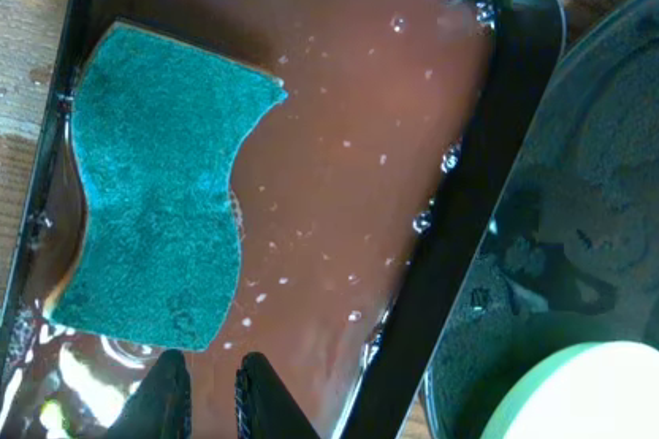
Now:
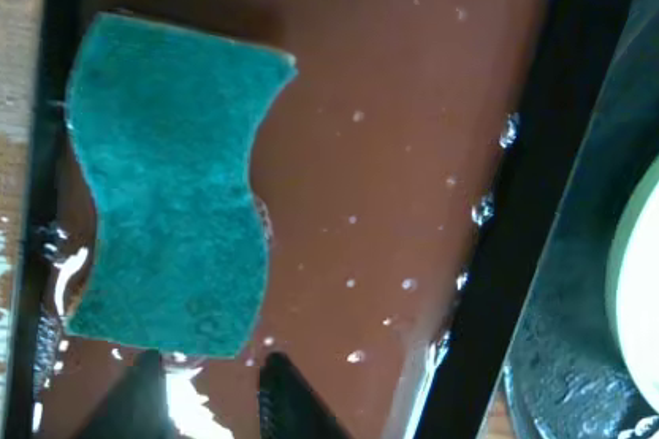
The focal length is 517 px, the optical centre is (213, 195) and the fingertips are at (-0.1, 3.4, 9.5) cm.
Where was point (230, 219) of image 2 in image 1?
[211, 222]
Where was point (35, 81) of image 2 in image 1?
[43, 78]
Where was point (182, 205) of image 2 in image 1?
[173, 208]
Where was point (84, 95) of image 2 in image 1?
[93, 98]
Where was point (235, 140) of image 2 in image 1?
[223, 151]
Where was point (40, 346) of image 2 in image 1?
[13, 337]
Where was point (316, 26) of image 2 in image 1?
[302, 55]
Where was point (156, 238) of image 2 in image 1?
[144, 237]
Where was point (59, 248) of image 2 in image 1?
[43, 239]
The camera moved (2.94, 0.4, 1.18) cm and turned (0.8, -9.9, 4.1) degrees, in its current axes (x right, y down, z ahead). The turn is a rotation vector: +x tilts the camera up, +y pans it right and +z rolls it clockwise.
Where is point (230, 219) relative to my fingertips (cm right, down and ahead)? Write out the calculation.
In image 1: (211, 222)
Lens distortion: small
With the camera's turn undone = (211, 222) rotated by (-0.8, 9.9, -4.1) degrees = (303, 227)
Parallax in x = 303 - 230 = 73 px
Pixels from centre = 303 - 213 = 90 px
Depth = (focal length * move right - pixels from centre * move ahead) / parallax = (517 * 2.94 - 90 * 1.18) / 73 = (1519.98 - 106.2) / 73 = 1413.78 / 73 = 19.4 cm
Right of the camera = (x - centre x) * depth / focal length = (230 - 213) * 19.4 / 517 = 0.6 cm
Down from the camera = (y - centre y) * depth / focal length = (219 - 195) * 19.4 / 517 = 0.9 cm
From the fingertips = (right, down, depth) - fingertips = (0.6, 0.9, 19.4) - (-0.1, 3.4, 9.5) = (0.7, -2.5, 9.9) cm
Between the fingers? no
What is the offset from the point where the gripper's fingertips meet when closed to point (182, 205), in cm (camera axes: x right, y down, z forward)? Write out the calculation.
In image 1: (173, 208)
Lens distortion: small
With the camera's turn undone = (173, 208) rotated by (-0.8, 9.9, -4.1) degrees = (264, 215)
Parallax in x = 264 - 182 = 82 px
Pixels from centre = 264 - 213 = 51 px
Depth = (focal length * move right - pixels from centre * move ahead) / parallax = (517 * 2.94 - 51 * 1.18) / 82 = (1519.98 - 60.18) / 82 = 1459.8 / 82 = 17.8 cm
Right of the camera = (x - centre x) * depth / focal length = (182 - 213) * 17.8 / 517 = -1.1 cm
Down from the camera = (y - centre y) * depth / focal length = (205 - 195) * 17.8 / 517 = 0.3 cm
From the fingertips = (right, down, depth) - fingertips = (-1.1, 0.3, 17.8) - (-0.1, 3.4, 9.5) = (-1.0, -3.1, 8.3) cm
Between the fingers? no
